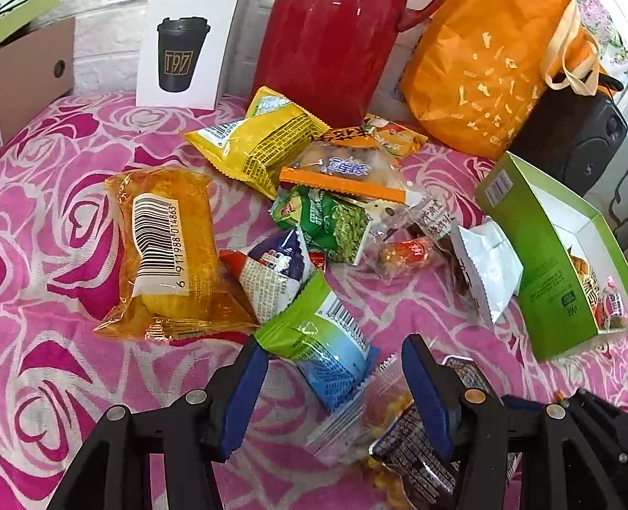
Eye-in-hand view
Relative to point (355, 179), how far back does point (427, 103) sit? Roughly is fine. Tell me briefly. Answer: About 4 in.
Relative to point (327, 470), how far back does point (526, 48) sit? Roughly is fine. Tell me briefly. Answer: About 5 in.
Could you estimate how far point (414, 428) is from the camera? Roughly is fine. Tell me briefly. Answer: Depth: 4 in.
distance camera point (214, 289)
Roughly is fine. Tell me briefly. Answer: Looks like 5 in.
